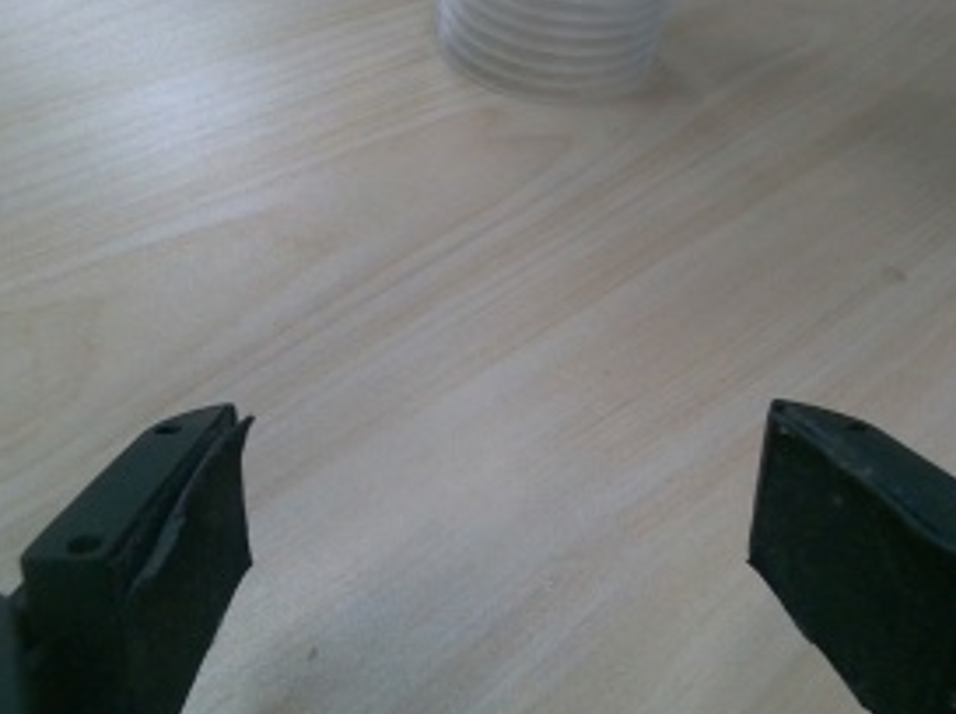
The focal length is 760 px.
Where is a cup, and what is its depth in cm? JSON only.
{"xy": [548, 40], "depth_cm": 21.2}
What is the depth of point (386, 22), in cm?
24.3
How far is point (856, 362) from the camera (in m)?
0.180
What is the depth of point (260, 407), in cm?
15.9
